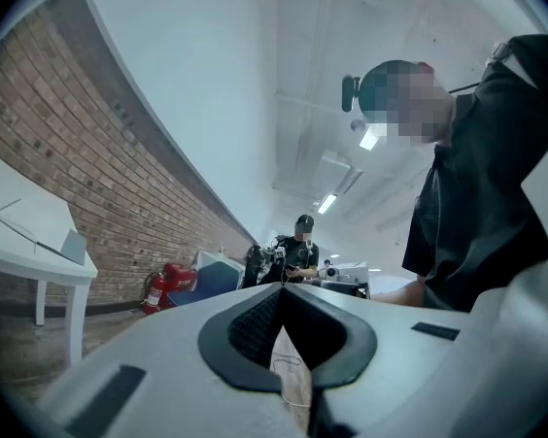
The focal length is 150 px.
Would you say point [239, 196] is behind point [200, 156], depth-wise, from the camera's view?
yes
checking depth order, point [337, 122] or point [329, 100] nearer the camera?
point [329, 100]
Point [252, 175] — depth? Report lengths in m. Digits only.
2.36
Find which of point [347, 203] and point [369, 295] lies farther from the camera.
point [347, 203]
